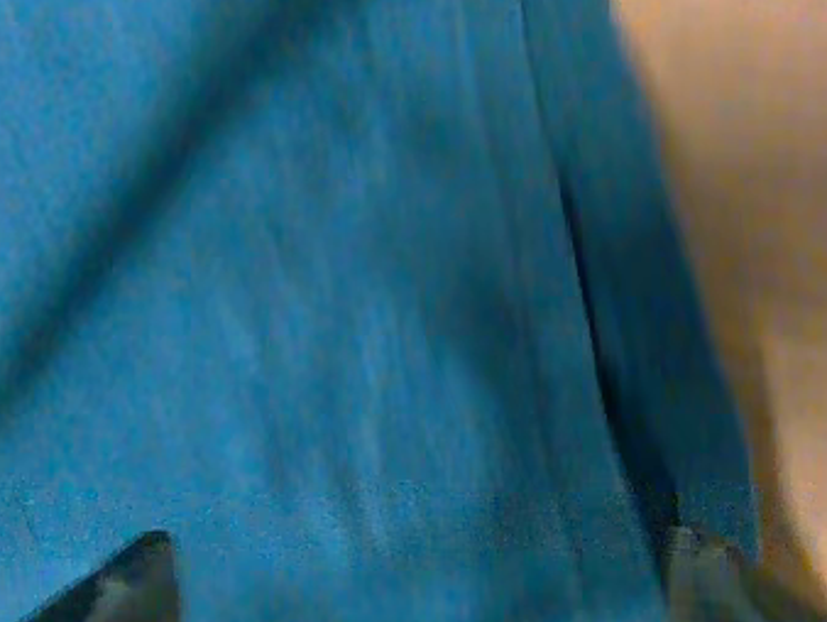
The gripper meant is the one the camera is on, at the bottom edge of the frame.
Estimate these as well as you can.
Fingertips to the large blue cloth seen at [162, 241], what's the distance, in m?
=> approx. 0.121 meters
